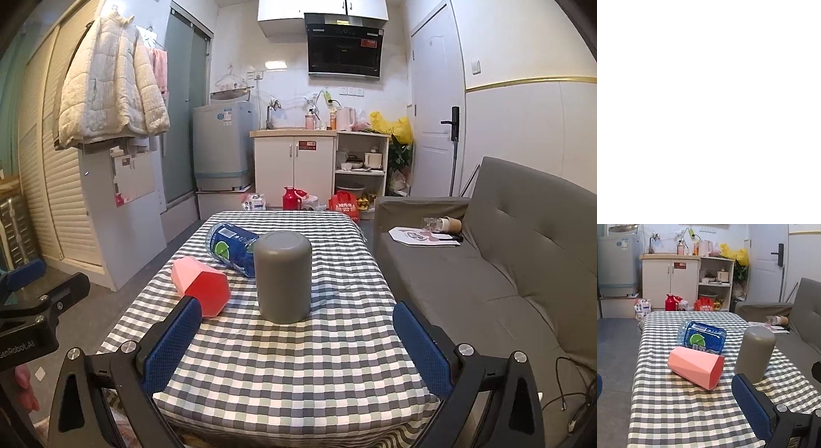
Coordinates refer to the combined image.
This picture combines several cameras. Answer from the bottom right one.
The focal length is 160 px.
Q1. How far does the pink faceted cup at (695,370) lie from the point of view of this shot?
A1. 26.9 centimetres or so.

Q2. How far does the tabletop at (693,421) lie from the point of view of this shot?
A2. 22.1 centimetres or so.

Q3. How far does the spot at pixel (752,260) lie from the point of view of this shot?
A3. 213.9 centimetres or so.

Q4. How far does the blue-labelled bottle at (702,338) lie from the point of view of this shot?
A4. 36.9 centimetres or so.

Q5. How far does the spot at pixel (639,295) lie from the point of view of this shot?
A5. 187.4 centimetres or so.

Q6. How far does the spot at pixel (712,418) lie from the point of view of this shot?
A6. 23.2 centimetres or so.

